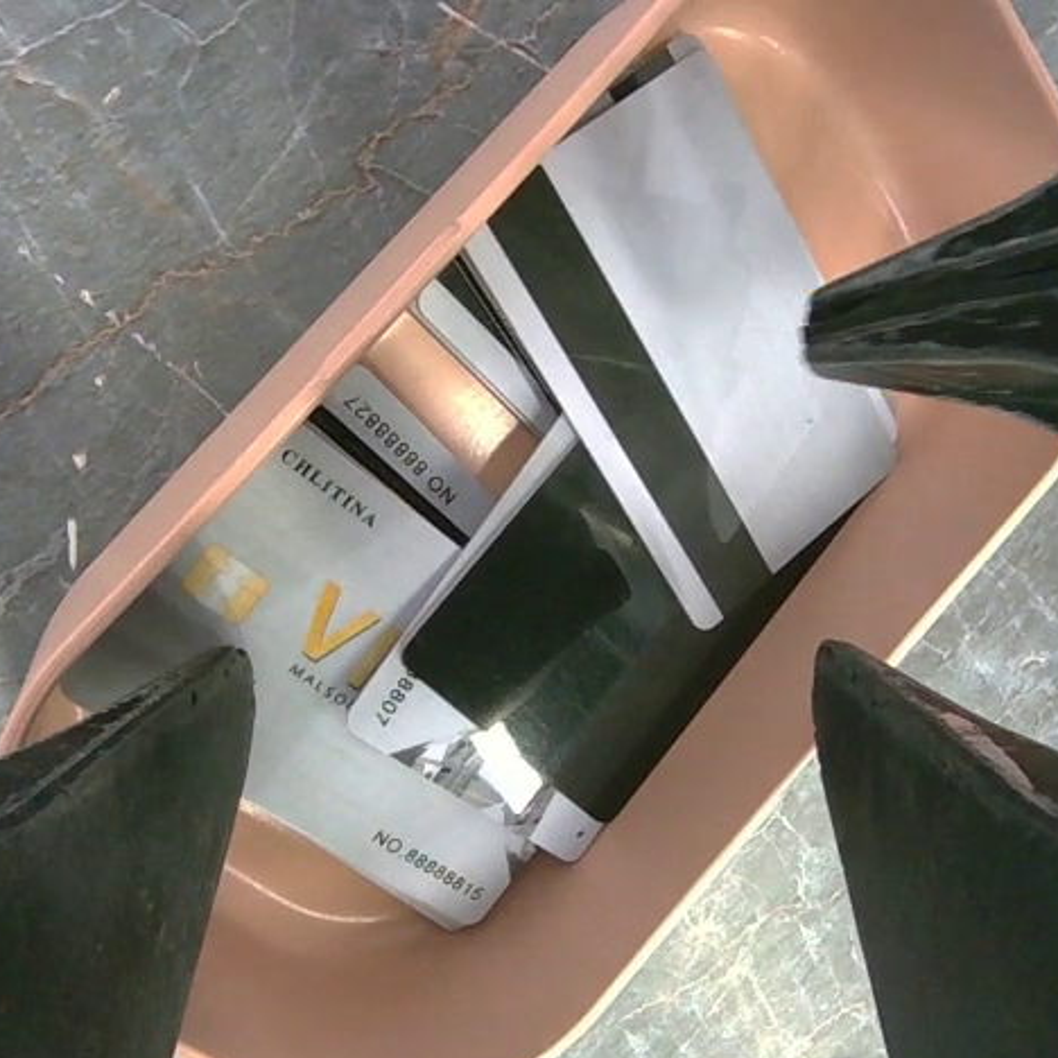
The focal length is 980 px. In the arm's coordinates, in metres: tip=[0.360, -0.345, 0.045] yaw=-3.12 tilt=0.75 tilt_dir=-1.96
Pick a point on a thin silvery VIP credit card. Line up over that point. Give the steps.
Thin silvery VIP credit card: pixel (640, 258)
Where the gripper would land: (494, 638)
Error right in the picture ≈ 0.028 m
Error up in the picture ≈ 0.062 m
Picture right, in the arm's axes = (cos(yaw), sin(yaw)) = (cos(-3.12), sin(-3.12)) = (-1.000, -0.022)
Picture up, in the arm's axes = (-sin(yaw), cos(yaw)) = (0.022, -1.000)
Move = error right · picture right + error up · picture up = 0.028 · (-1.000, -0.022) + 0.062 · (0.022, -1.000) = (-0.027, -0.063) m
Goal = tip + move = (0.360, -0.345) + (-0.027, -0.063) = (0.333, -0.408) m
Length of the move = √((-0.027)² + (-0.063)²) = 0.069 m
Lined up already (within 0.02 m)? 0.069 ≥ 0.02, so no
